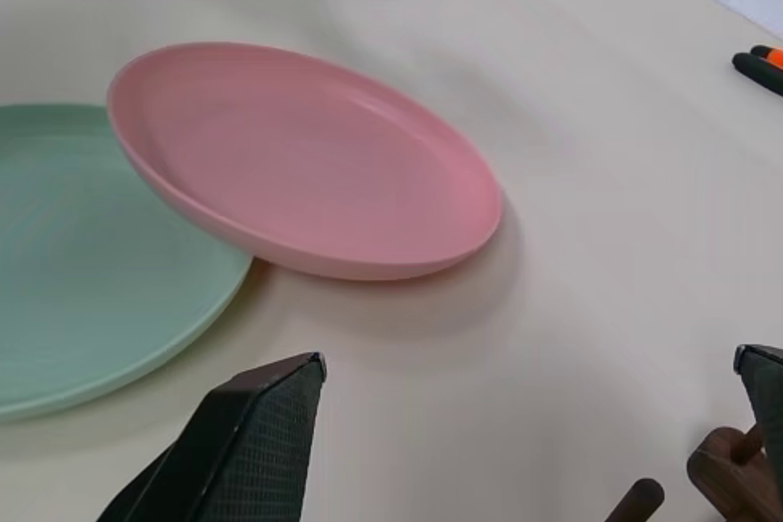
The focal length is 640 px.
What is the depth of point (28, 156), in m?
0.296
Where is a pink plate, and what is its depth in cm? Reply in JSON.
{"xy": [305, 162], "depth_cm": 34.3}
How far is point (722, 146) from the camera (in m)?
0.455
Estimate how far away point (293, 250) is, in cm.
24.9
